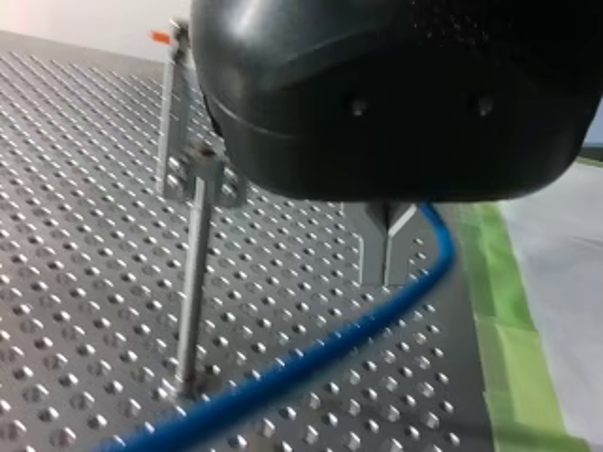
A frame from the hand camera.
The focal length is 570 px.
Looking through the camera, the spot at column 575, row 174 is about 61 cm away.
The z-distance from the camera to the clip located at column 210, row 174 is 21 cm.
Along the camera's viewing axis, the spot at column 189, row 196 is 22 cm out.
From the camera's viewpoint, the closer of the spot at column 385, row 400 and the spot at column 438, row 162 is the spot at column 438, row 162.
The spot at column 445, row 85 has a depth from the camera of 8 cm.
